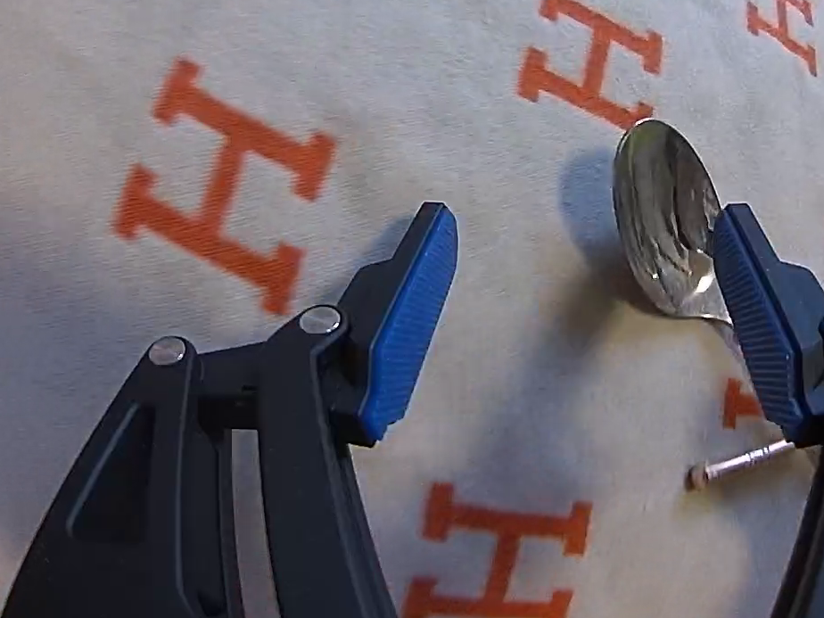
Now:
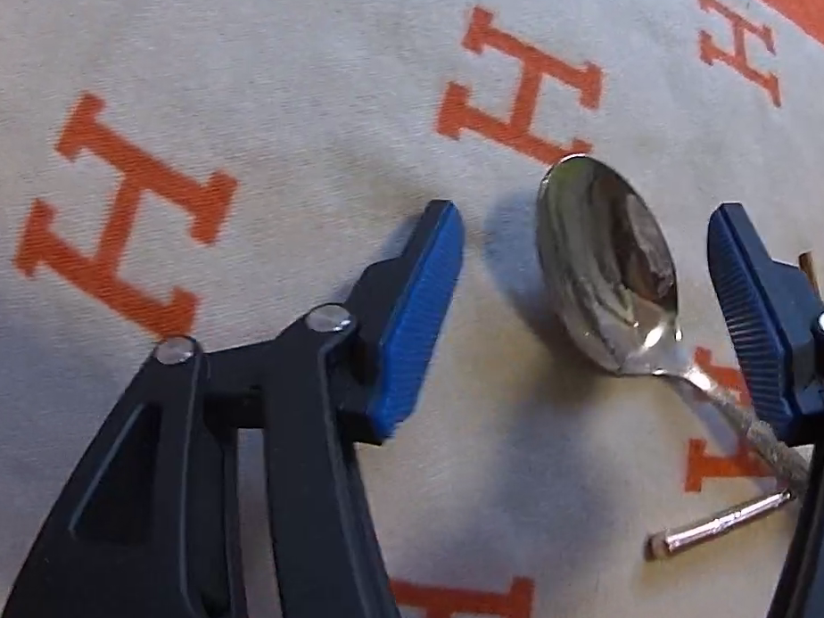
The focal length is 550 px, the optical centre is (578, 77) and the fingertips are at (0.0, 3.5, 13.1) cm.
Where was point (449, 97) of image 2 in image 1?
[528, 62]
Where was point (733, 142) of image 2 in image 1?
[774, 109]
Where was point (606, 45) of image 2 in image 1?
[665, 14]
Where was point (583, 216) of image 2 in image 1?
[654, 173]
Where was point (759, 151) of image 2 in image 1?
[797, 118]
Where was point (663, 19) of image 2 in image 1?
out of view
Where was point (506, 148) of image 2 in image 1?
[580, 110]
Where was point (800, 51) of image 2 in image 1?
out of view
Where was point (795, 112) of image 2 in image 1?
out of view
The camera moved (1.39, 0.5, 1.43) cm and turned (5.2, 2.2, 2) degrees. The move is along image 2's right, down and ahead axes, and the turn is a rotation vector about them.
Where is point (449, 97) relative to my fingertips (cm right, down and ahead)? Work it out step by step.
In image 1: (528, 62)
Lens distortion: small
Without the rotation = (528, 62) rotated by (-5.2, -2.2, -2) degrees = (507, 114)
Parallax in x = 507 − 449 = 58 px
Pixels from centre = 507 − 578 = -71 px
Depth = (focal length × move right − pixels from centre × move ahead) / parallax = (550 × 1.39 − (-71) × 1.43) / 58 = (764.5 − (-101.53)) / 58 = 866.03 / 58 = 14.9 cm
Right of the camera = (x − centre x) × depth / focal length = (449 − 578) × 14.9 / 550 = -3.5 cm
Down from the camera = (y − centre y) × depth / focal length = (97 − 77) × 14.9 / 550 = 0.5 cm
Offset = (right, down, depth) − fingertips = (-3.5, 0.5, 14.9) − (0.0, 3.5, 13.1) = (-3.5, -3.0, 1.8) cm
Is that point where the fingertips would close? no
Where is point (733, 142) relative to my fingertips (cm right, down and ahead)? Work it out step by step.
In image 1: (774, 109)
Lens distortion: too large to triangulate
Estimated depth ≈ 19.2 cm
Right of the camera ≈ 5.6 cm
Down from the camera ≈ 2.3 cm
Offset = (right, down, depth) − fingertips = (5.6, 2.3, 19.2) − (0.0, 3.5, 13.1) = (5.6, -1.2, 6.1) cm
Is that point where the fingertips would close? no
